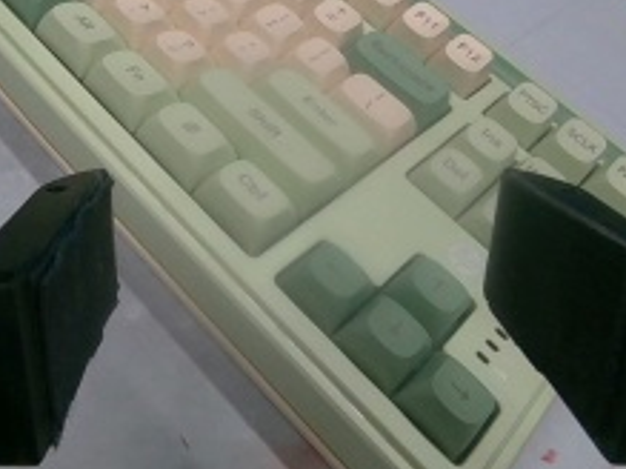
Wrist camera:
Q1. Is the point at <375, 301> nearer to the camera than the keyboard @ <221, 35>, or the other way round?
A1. The point at <375, 301>

